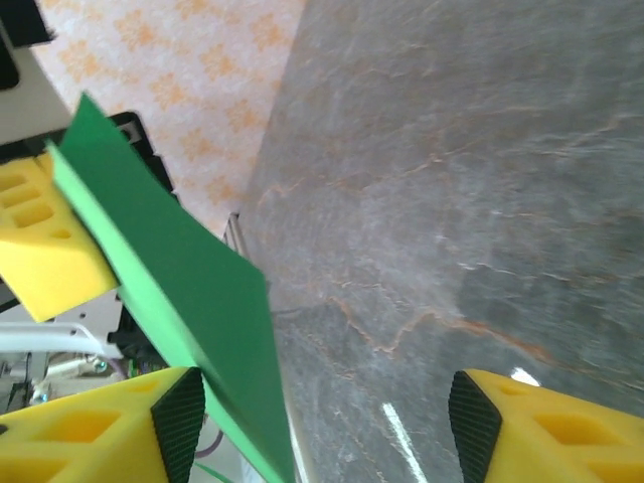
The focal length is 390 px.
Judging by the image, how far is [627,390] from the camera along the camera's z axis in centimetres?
12.9

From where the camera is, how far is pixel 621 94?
14.9 cm

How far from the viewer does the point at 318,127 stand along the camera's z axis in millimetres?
431

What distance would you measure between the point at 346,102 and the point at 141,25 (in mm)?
405

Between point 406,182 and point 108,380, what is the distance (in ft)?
4.453

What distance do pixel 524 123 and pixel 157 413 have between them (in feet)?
0.626

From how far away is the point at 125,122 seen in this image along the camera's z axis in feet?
0.616

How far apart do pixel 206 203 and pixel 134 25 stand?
29.9cm

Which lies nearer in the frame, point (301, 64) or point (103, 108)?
point (301, 64)

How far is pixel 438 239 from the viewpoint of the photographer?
0.225 m

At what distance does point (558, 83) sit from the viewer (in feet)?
0.569

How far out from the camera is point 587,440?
0.221 feet

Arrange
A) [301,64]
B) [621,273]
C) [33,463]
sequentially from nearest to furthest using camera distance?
[33,463]
[621,273]
[301,64]

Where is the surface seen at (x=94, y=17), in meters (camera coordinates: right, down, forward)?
(-0.334, -0.317, 0.560)

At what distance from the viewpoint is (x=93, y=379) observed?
125.6 centimetres

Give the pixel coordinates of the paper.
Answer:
(171,252)

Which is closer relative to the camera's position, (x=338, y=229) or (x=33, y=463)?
(x=33, y=463)

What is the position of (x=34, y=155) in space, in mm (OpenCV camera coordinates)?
(-108, -31, 145)
